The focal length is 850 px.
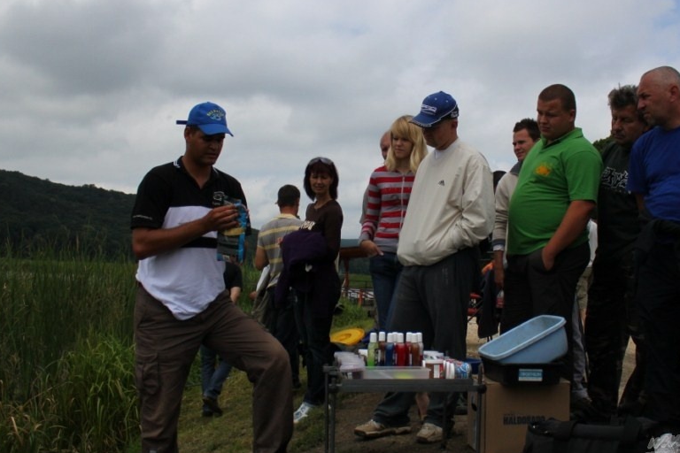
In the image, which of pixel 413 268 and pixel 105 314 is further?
pixel 105 314

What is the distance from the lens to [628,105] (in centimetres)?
532

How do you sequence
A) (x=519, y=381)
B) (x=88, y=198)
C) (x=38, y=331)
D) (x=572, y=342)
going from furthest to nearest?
(x=88, y=198) → (x=38, y=331) → (x=572, y=342) → (x=519, y=381)

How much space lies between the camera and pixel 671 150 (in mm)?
4404

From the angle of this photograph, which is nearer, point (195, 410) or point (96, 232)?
point (195, 410)

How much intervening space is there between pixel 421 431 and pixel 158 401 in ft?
5.35

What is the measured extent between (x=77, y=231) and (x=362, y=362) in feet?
26.1

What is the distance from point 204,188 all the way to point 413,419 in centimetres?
245

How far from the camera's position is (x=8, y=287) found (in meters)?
9.62

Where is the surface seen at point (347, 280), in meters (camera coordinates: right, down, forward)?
(0.08, 0.52, 8.27)

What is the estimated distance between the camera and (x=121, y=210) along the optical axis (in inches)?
880

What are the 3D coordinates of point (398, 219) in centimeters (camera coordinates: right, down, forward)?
(43, -5, 608)

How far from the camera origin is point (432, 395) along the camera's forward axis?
17.9ft

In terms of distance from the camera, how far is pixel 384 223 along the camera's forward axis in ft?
20.2

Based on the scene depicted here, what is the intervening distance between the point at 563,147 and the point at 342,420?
8.99ft

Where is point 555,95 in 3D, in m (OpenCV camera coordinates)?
(1.33, -0.81, 5.15)

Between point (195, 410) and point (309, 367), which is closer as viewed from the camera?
point (309, 367)

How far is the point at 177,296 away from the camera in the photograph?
4.63 metres

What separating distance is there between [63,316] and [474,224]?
6.34 metres

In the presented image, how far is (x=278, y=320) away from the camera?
7.41 m

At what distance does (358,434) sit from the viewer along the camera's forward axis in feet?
17.9

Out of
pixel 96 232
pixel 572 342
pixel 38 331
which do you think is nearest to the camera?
pixel 572 342

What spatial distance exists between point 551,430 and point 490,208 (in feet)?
4.97
